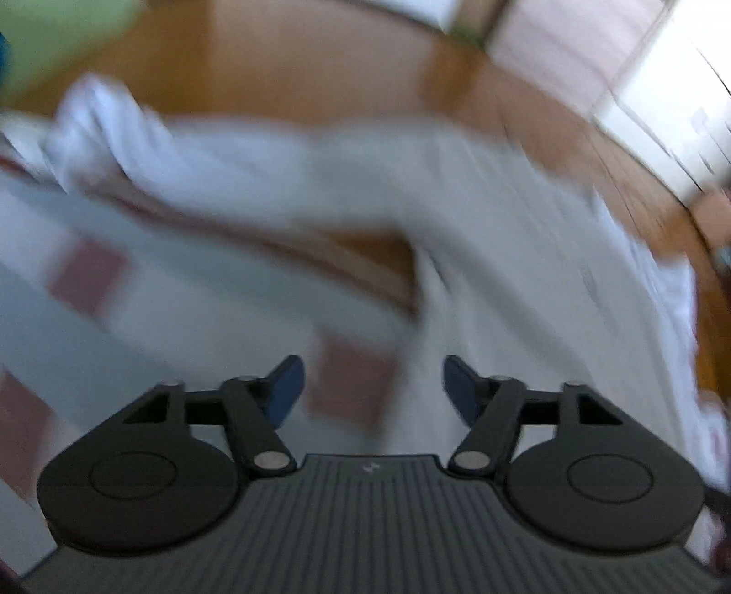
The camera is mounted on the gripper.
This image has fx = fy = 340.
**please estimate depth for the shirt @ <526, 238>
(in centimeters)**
Approximately 31.5 cm.

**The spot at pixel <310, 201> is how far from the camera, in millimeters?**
The depth is 259 mm.

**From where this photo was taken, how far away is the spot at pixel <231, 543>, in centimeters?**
Roughly 4.2 cm.

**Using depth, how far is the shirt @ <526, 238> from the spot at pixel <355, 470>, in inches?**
Just about 12.3 in.

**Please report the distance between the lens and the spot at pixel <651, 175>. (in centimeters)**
Maybe 89.1 cm.

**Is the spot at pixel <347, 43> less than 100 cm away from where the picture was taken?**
Yes.

